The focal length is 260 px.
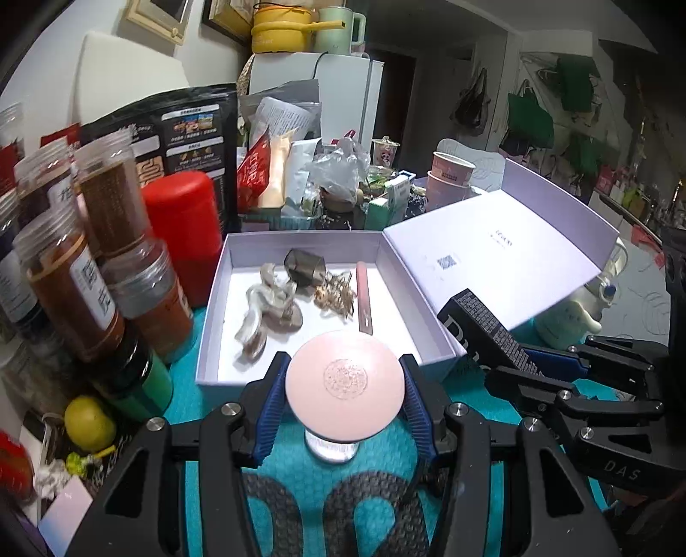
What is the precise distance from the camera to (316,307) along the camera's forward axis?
1.042ft

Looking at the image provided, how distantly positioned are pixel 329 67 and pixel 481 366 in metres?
1.06

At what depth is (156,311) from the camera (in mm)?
198

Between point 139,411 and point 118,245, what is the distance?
148 mm

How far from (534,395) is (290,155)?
477 mm

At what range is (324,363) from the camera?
0.344 feet

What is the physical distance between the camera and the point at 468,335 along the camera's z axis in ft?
0.43

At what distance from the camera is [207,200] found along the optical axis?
249 millimetres

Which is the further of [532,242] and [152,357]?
[532,242]

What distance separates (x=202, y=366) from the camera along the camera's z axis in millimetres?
183

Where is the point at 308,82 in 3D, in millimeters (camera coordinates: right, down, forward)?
(-73, -468, 453)

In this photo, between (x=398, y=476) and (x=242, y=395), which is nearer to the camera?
(x=242, y=395)

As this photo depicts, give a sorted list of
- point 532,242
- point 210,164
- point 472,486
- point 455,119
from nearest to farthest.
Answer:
point 472,486
point 532,242
point 210,164
point 455,119

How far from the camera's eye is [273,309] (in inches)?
10.59

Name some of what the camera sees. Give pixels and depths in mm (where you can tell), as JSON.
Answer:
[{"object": "dark smoky clip", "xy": [305, 268], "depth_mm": 314}, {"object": "round pink cap", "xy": [345, 375], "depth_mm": 102}, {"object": "red canister", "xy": [185, 232], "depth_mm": 236}, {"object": "lavender gift box", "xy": [215, 309], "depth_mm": 247}, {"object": "yellow-green fruit", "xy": [90, 422]}, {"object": "black printed pouch", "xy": [189, 142], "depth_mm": 277}]

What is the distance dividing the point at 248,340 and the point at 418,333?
17.8 centimetres

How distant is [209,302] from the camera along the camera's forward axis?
0.23 meters

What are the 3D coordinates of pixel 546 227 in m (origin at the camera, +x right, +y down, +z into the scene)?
(0.281, -0.085, 0.270)
